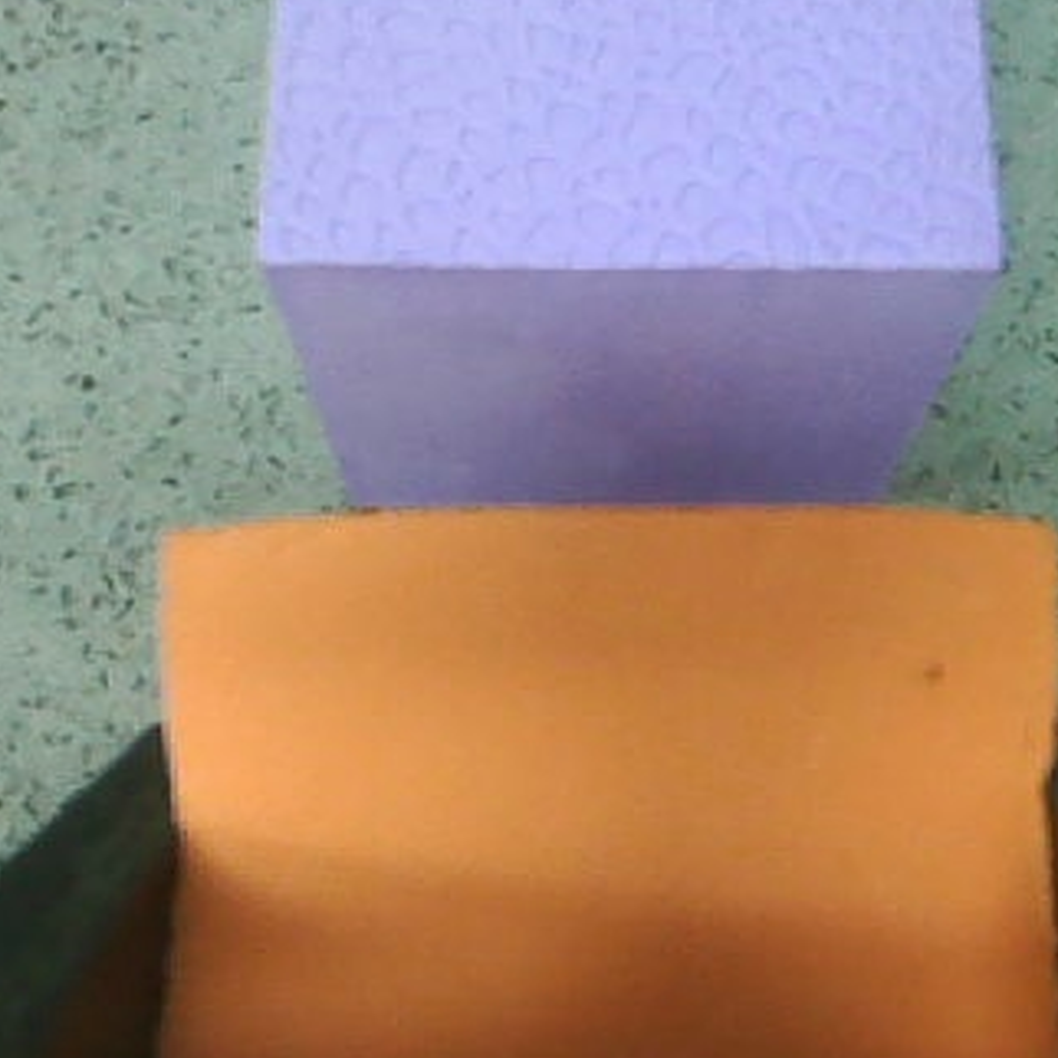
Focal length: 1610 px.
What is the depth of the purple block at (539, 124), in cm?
13.2
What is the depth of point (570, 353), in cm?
14.3
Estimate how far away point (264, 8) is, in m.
0.21
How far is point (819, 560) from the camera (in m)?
0.10
